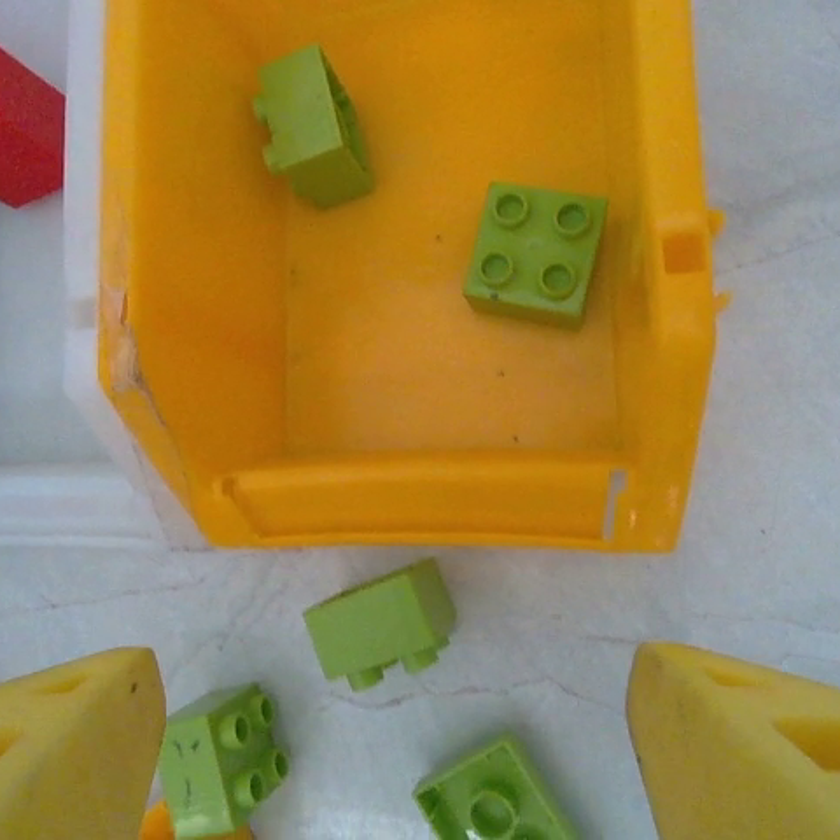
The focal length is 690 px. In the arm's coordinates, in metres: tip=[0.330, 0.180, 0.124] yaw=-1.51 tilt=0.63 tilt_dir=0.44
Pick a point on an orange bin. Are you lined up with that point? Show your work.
Orange bin: at (408, 501)
Where the gripper would land if lowered vertically: (491, 585)
Offset right in the picture ≈ -0.014 m
Offset up in the picture ≈ 0.024 m
Picture right, in the arm's axes = (cos(yaw), sin(yaw)) = (cos(-1.51), sin(-1.51)) = (0.061, -0.998)
Picture up, in the arm's axes = (-sin(yaw), cos(yaw)) = (0.998, 0.061)
Move = offset right × picture right + offset up × picture up = -0.014 × (0.061, -0.998) + 0.024 × (0.998, 0.061) = (0.023, 0.015) m
Target = tip + move = (0.330, 0.180) + (0.023, 0.015) = (0.353, 0.195) m
Distance to move = √(0.023² + 0.015²) = 0.027 m
Lined up (within 0.02 m)? 0.027 ≥ 0.02, so no
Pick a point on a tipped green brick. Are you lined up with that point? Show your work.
Tipped green brick: at (314, 125)
Where the gripper would land if lowered vertically: (491, 585)
Offset right in the picture ≈ -0.038 m
Offset up in the picture ≈ 0.126 m
Picture right, in the arm's axes = (cos(yaw), sin(yaw)) = (cos(-1.51), sin(-1.51)) = (0.061, -0.998)
Picture up, in the arm's axes = (-sin(yaw), cos(yaw)) = (0.998, 0.061)
Move = offset right × picture right + offset up × picture up = -0.038 × (0.061, -0.998) + 0.126 × (0.998, 0.061) = (0.123, 0.046) m
Target = tip + move = (0.330, 0.180) + (0.123, 0.046) = (0.453, 0.226) m
Distance to move = √(0.123² + 0.046²) = 0.131 m
Lined up (within 0.02 m)? 0.131 ≥ 0.02, so no
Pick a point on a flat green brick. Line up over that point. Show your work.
Flat green brick: at (536, 252)
Where the gripper would land if lowered vertically: (491, 585)
Offset right in the picture ≈ 0.017 m
Offset up in the picture ≈ 0.088 m
Picture right, in the arm's axes = (cos(yaw), sin(yaw)) = (cos(-1.51), sin(-1.51)) = (0.061, -0.998)
Picture up, in the arm's axes = (-sin(yaw), cos(yaw)) = (0.998, 0.061)
Move = offset right × picture right + offset up × picture up = 0.017 × (0.061, -0.998) + 0.088 × (0.998, 0.061) = (0.089, -0.012) m
Target = tip + move = (0.330, 0.180) + (0.089, -0.012) = (0.419, 0.168) m
Distance to move = √(0.089² + (-0.012)²) = 0.090 m
Lined up before the move (within 0.02 m)? 0.090 ≥ 0.02, so no
